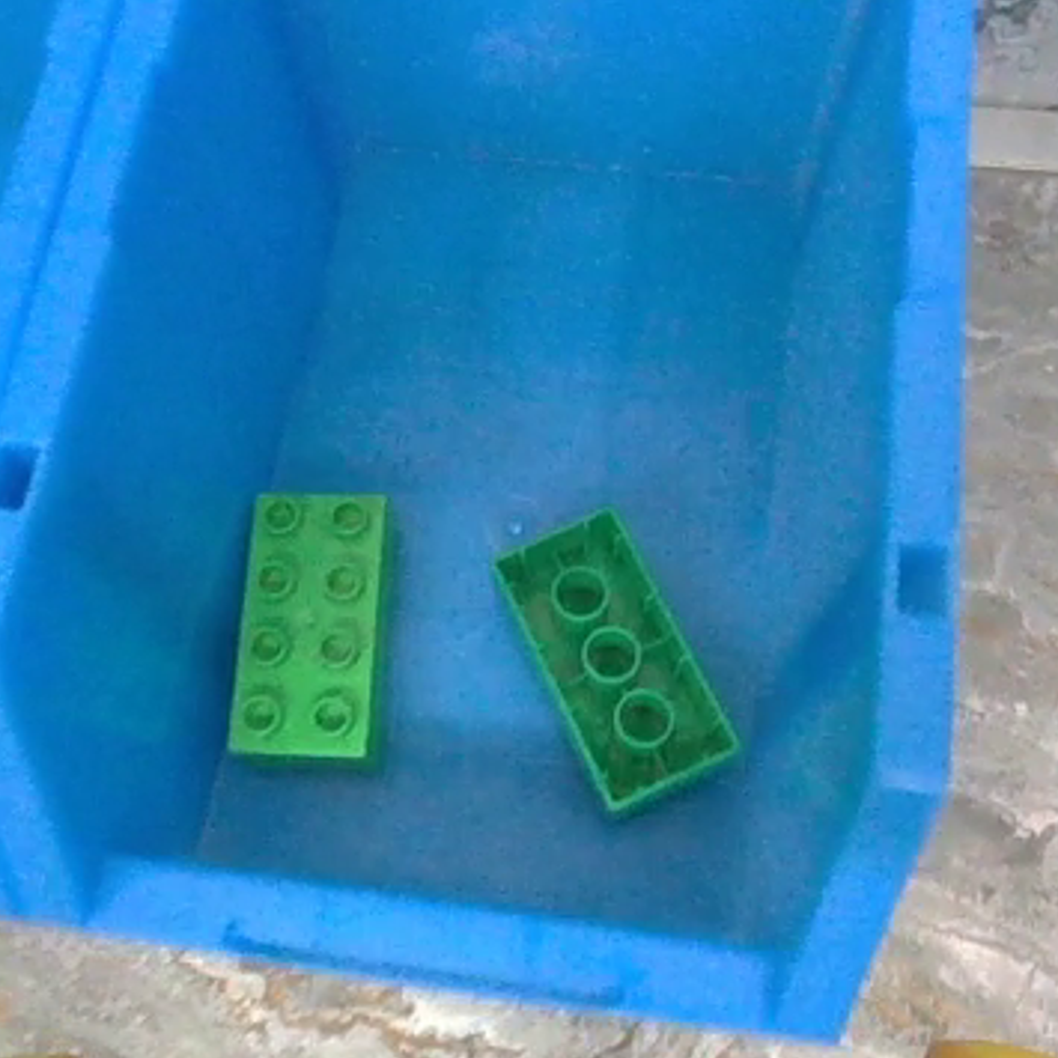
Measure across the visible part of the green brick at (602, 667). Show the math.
Real size ~ 3.1 cm
Opposite edges: (553, 691), (677, 632)
Size in pixels = sqrt((677 - 553)**2 + (691 - 632)**2) = 137 px
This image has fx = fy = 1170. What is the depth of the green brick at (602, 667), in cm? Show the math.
Depth = focal length * real size / size in pixels = 1170 * 3.1 / 137 = 26.5 cm
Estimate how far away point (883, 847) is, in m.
0.171
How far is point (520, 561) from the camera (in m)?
0.269
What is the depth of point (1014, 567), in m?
0.288
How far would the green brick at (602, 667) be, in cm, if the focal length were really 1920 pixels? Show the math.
Depth = focal length * real size / size in pixels = 1920 * 3.1 / 137 = 43.4 cm
